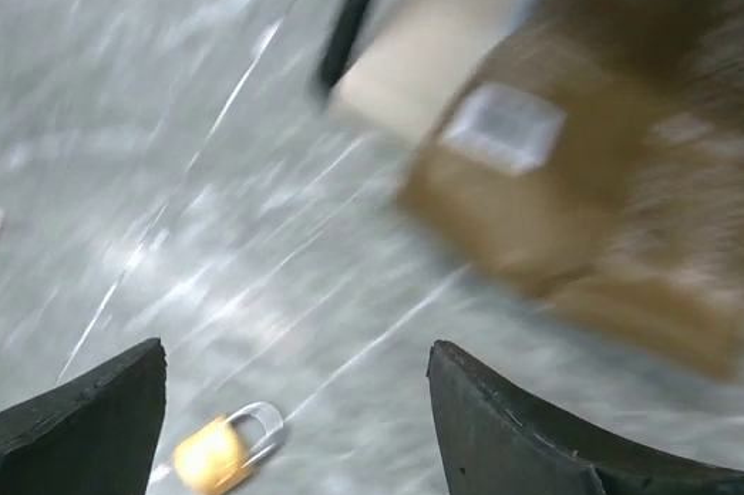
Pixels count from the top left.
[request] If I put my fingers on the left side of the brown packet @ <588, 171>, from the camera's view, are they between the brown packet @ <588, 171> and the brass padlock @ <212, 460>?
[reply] yes
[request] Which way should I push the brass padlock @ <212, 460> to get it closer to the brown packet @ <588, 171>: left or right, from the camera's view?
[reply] right
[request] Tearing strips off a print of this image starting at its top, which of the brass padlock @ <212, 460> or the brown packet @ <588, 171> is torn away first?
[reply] the brown packet
